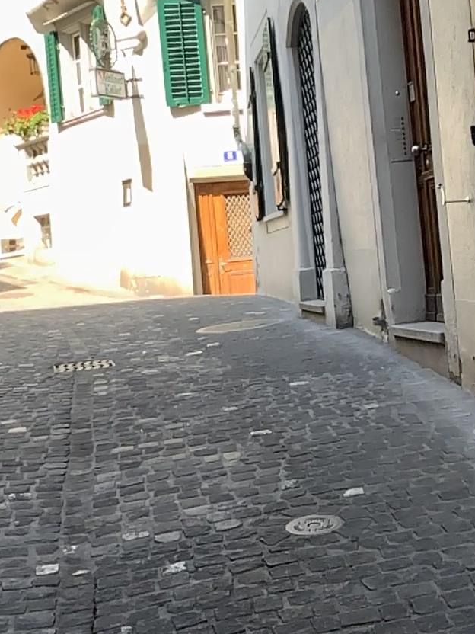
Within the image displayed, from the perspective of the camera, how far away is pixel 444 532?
3.79 m

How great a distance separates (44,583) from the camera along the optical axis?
148 inches

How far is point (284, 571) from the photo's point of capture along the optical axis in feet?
12.0

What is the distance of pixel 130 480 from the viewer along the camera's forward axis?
480 centimetres
